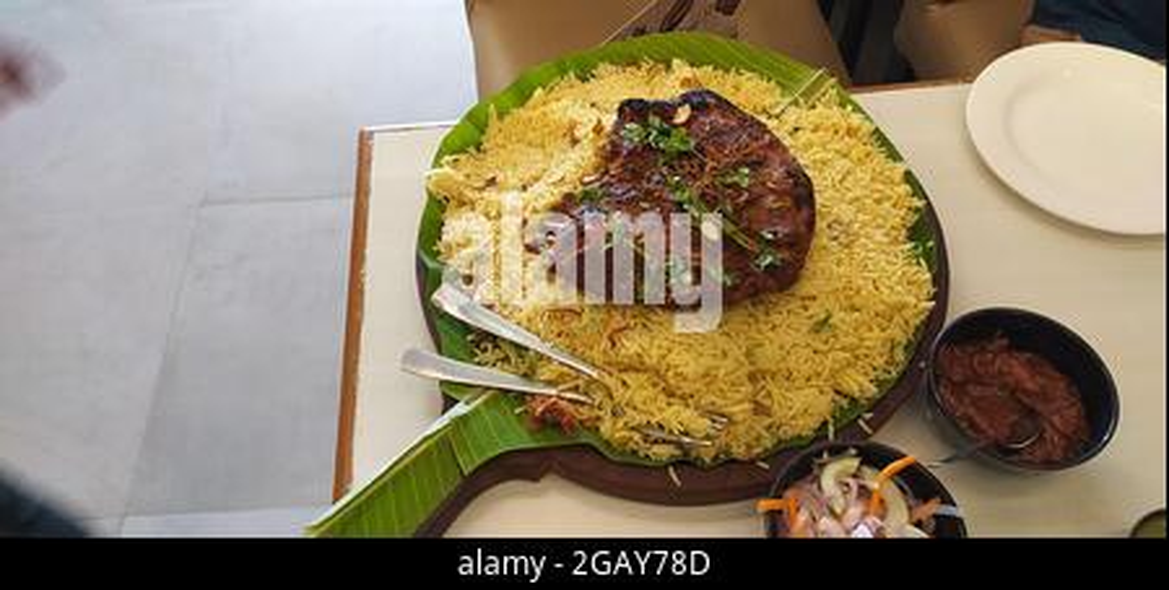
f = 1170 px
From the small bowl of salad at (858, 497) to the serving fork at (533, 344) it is 0.21 m.
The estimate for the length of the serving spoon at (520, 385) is 0.19 m.
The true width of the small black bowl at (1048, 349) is 0.11 m.
